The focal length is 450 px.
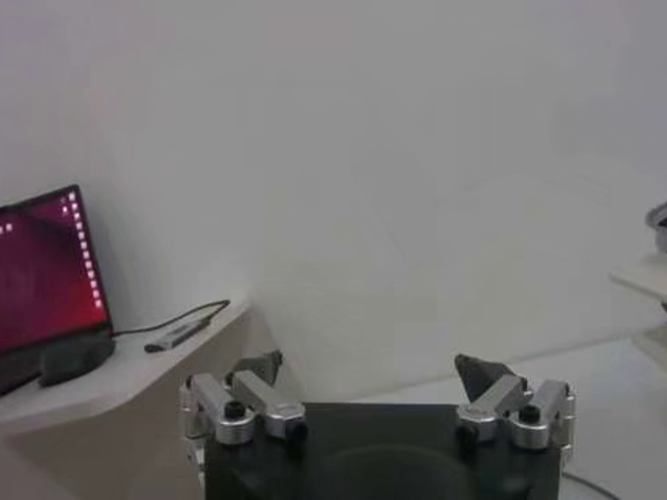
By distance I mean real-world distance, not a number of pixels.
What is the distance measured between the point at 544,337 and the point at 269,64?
58.4 cm

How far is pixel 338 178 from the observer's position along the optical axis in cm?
68.2

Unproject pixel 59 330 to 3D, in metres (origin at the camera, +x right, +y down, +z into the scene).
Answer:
(-0.464, 0.137, 0.772)

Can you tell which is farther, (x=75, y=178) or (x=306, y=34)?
(x=75, y=178)

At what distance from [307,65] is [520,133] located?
0.33 m

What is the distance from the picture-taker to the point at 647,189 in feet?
1.98

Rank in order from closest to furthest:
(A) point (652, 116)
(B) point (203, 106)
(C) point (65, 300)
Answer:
(A) point (652, 116) < (B) point (203, 106) < (C) point (65, 300)

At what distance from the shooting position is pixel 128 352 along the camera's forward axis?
22.59 inches

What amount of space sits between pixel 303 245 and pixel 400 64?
304 millimetres

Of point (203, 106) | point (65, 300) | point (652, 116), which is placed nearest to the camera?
point (652, 116)

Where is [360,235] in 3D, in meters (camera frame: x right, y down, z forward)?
(0.043, -0.022, 0.689)

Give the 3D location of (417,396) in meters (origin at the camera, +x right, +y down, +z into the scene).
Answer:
(0.126, 0.217, 0.659)

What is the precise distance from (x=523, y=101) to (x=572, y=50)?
90mm

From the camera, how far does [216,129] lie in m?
0.71

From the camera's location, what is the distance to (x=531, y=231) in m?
0.64

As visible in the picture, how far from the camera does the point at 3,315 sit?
79.0cm

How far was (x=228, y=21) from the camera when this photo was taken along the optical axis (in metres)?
0.68

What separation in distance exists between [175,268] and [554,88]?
0.64m

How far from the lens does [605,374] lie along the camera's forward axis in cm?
56.3

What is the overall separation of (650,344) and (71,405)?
20.00 inches

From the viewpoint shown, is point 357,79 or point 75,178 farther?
point 75,178

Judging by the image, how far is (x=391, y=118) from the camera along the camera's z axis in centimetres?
65.4

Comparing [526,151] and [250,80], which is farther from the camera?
[250,80]
